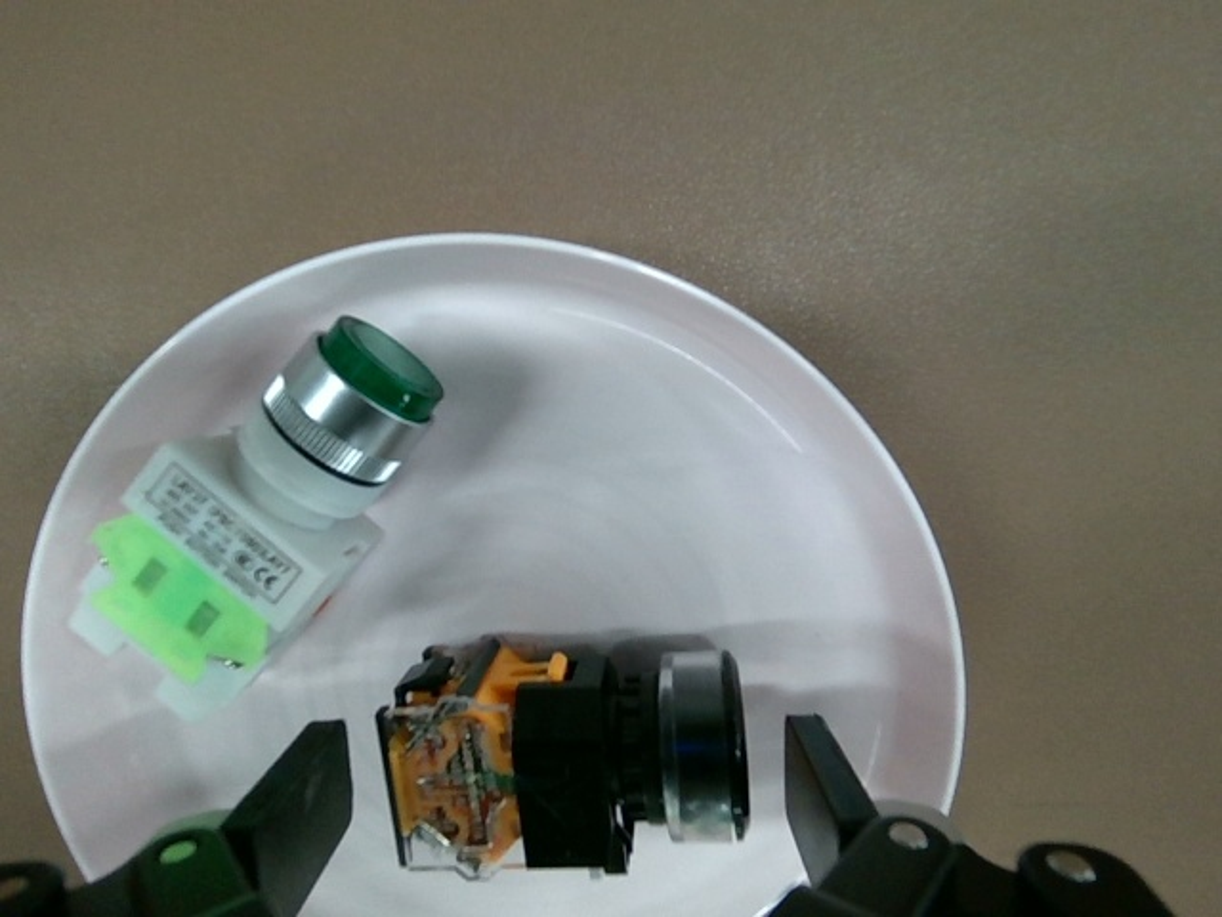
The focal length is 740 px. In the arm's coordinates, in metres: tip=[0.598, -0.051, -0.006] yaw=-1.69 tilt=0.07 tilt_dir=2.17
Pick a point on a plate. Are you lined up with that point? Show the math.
Plate: at (634, 467)
Going straight down, the gripper lands at: (566, 730)
Gap right in the picture ~ 0.016 m
Gap up in the picture ~ 0.060 m
Picture right, in the arm's axes = (cos(yaw), sin(yaw)) = (cos(-1.69), sin(-1.69)) = (-0.119, -0.993)
Picture up, in the arm's axes = (-sin(yaw), cos(yaw)) = (0.993, -0.119)
Move = gap right * picture right + gap up * picture up = 0.016 * (-0.119, -0.993) + 0.060 * (0.993, -0.119) = (0.058, -0.023) m
Target = tip + move = (0.598, -0.051) + (0.058, -0.023) = (0.656, -0.074) m
Distance to move = sqrt(0.058**2 + (-0.023)**2) = 0.062 m
Lined up (within 0.02 m)? 0.062 >= 0.02, so no
